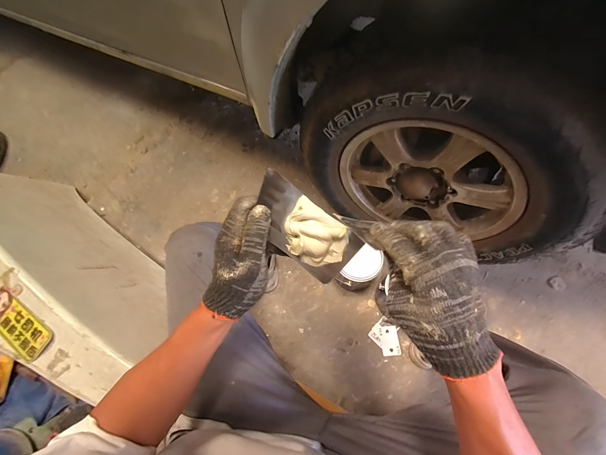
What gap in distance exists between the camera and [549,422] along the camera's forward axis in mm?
337

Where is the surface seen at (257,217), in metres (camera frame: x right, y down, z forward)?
(-0.048, -0.010, 0.274)

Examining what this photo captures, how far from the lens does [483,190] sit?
1.880 feet

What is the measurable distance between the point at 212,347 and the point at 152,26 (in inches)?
49.79

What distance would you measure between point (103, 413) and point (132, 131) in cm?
126.5

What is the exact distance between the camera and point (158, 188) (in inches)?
40.16

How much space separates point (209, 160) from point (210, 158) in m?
0.011

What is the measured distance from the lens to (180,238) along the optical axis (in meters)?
0.457

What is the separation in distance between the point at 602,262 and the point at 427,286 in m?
1.150

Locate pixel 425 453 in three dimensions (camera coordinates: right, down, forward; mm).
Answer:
(167, 306, 350)

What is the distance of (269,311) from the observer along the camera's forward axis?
85.8 cm

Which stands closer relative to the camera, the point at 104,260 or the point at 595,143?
the point at 595,143

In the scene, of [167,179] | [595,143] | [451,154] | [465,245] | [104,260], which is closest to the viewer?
[465,245]

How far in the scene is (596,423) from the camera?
32.0 cm

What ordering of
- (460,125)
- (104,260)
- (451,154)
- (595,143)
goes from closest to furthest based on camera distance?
1. (595,143)
2. (460,125)
3. (451,154)
4. (104,260)

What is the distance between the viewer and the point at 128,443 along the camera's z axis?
275mm

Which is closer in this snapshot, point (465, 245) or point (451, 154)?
point (465, 245)

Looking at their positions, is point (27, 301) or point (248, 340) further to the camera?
point (27, 301)

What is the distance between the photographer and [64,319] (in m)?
0.476

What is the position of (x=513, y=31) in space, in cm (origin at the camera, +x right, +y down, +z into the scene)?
(27.1, -25.2, 33.2)

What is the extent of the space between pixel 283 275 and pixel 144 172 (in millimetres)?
700

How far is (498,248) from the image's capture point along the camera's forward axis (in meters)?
0.658

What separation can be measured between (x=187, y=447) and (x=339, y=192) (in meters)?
0.664
